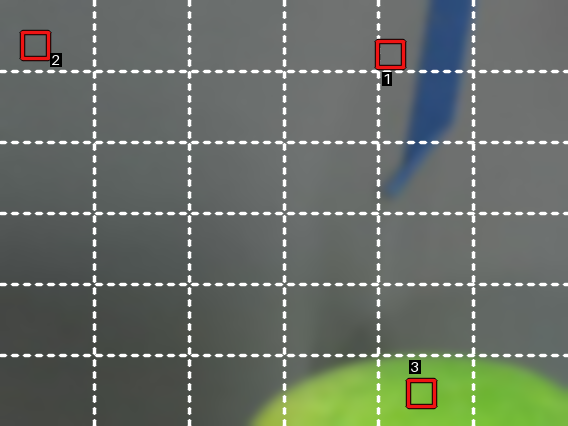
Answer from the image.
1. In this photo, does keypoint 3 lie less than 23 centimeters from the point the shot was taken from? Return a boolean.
true
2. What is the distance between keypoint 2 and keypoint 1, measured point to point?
8.0 centimeters
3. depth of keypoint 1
20.2 centimeters
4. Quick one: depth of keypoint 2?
20.3 centimeters
